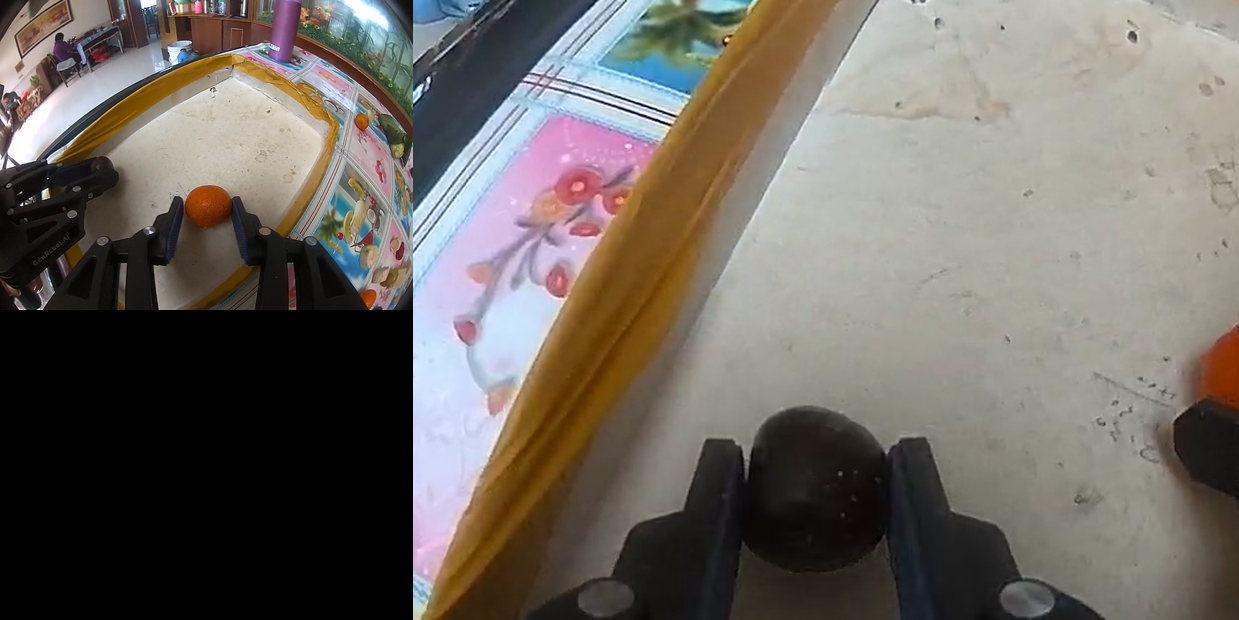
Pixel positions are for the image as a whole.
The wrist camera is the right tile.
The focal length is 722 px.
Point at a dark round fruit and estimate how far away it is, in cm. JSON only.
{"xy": [815, 504], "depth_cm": 10.8}
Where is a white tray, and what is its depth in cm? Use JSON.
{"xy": [1057, 169], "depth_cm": 19.4}
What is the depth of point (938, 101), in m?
0.205
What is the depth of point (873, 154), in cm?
19.0
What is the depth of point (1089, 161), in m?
0.198
